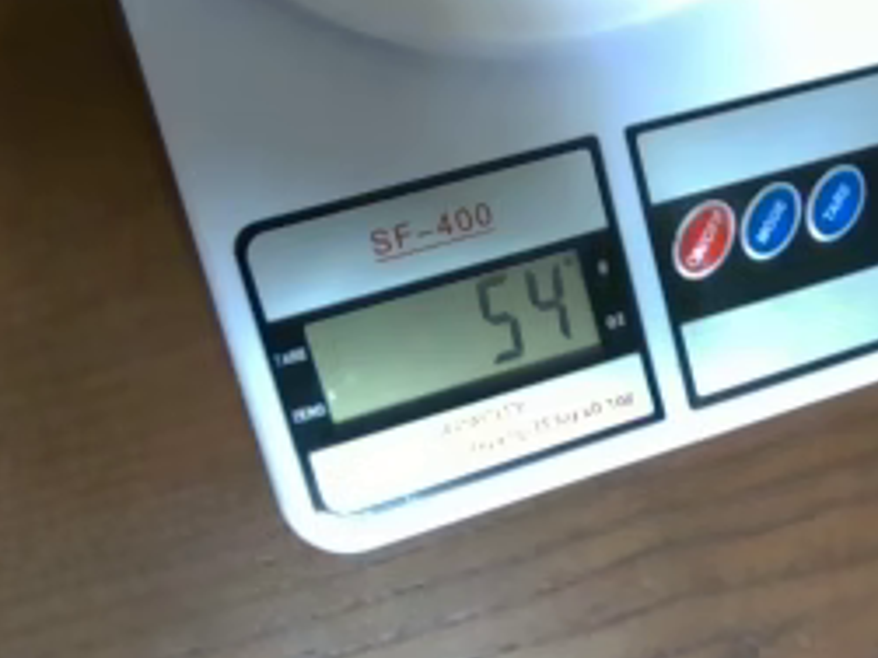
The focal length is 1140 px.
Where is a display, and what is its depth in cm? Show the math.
Pixel: (501, 323)
Opposite edges: (319, 375), (585, 298)
Apparent size = √((585 - 319)² + (375 - 298)²) = 277 px
Real size ≈ 5.0 cm
Depth = focal length × real size / apparent size = 1140 × 5.0 / 277 = 20.6 cm
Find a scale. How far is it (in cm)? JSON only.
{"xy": [571, 155], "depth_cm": 20.9}
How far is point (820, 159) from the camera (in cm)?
22.4
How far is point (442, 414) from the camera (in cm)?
20.9
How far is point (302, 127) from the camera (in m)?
0.196
